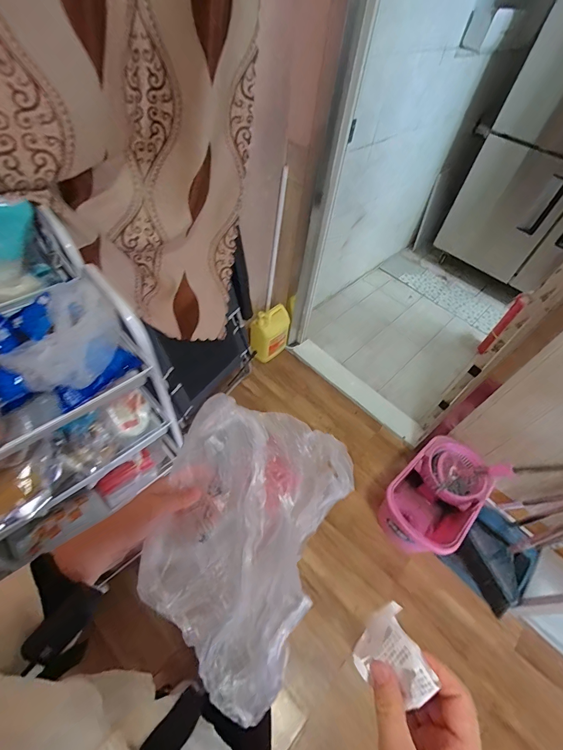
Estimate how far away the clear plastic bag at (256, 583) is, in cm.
43.6
